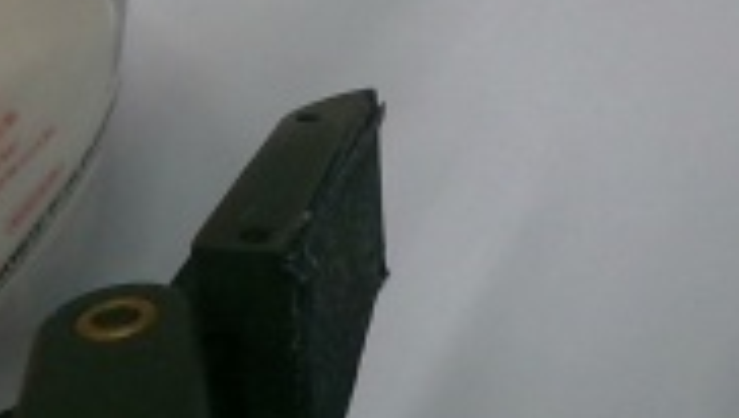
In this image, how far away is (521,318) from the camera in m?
0.19

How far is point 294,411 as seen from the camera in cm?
7.8

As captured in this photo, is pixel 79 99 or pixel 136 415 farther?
pixel 79 99

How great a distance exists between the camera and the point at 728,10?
0.22 m

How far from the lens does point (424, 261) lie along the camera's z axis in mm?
193

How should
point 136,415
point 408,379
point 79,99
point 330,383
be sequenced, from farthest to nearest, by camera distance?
point 408,379, point 79,99, point 330,383, point 136,415

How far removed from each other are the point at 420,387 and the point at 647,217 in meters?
0.07

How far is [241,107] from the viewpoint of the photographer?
0.20m

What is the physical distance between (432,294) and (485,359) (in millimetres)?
18

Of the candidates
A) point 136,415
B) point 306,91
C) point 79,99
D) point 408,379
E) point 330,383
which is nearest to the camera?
point 136,415

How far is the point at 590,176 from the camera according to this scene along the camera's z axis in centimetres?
20.3

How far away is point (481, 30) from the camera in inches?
8.45

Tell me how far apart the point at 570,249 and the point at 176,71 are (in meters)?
0.10

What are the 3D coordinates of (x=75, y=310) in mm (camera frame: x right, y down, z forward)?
(-23, 8, 76)

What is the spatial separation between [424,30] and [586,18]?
1.68 inches

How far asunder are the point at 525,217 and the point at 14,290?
0.344ft

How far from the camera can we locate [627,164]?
205 mm

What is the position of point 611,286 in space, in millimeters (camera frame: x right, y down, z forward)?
(54, 17, 194)

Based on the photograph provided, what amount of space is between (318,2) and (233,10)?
0.065 feet

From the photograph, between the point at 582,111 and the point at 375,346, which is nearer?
the point at 375,346

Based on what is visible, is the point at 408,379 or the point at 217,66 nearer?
the point at 408,379

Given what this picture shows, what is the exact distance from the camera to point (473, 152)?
203mm

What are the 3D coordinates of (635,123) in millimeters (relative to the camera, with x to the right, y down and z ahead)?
(65, -21, 209)
